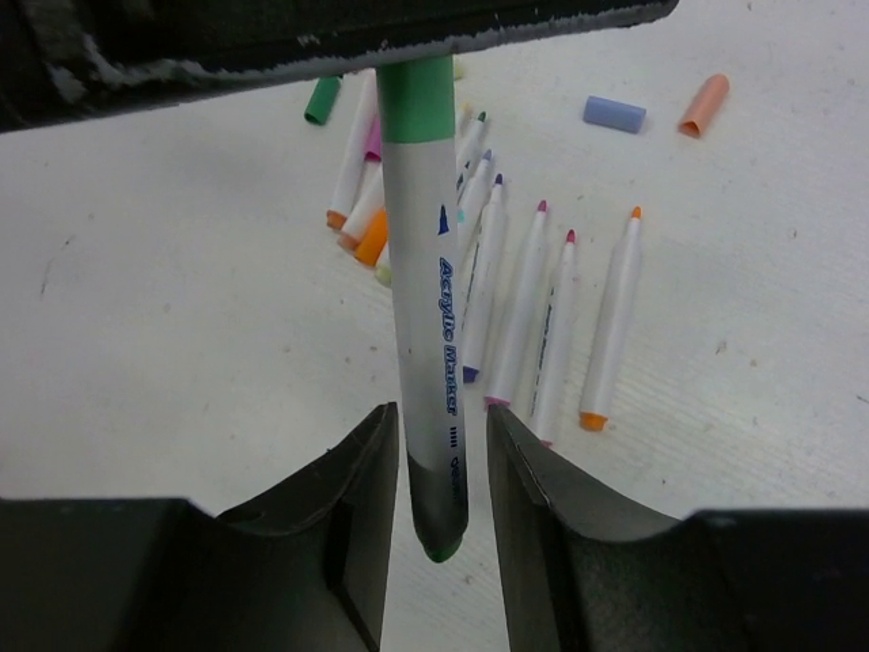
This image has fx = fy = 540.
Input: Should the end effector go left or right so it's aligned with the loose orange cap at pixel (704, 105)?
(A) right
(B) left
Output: A
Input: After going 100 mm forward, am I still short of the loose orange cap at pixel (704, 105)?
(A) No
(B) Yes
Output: B
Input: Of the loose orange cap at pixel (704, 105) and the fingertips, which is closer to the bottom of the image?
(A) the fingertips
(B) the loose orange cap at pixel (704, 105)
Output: A
